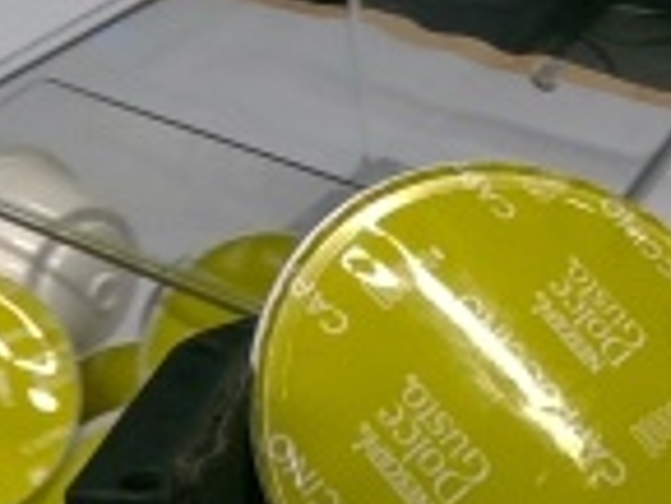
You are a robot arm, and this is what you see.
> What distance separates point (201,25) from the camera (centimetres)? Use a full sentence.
Point (201,25) is at a depth of 30.6 cm.
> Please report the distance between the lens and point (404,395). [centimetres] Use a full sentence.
Point (404,395) sits 9.1 cm from the camera.
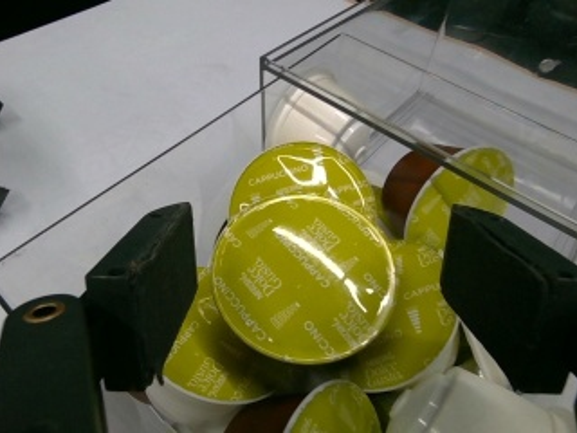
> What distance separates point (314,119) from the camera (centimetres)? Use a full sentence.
Point (314,119) is at a depth of 16.4 cm.
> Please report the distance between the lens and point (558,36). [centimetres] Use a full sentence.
Point (558,36) sits 23.9 cm from the camera.
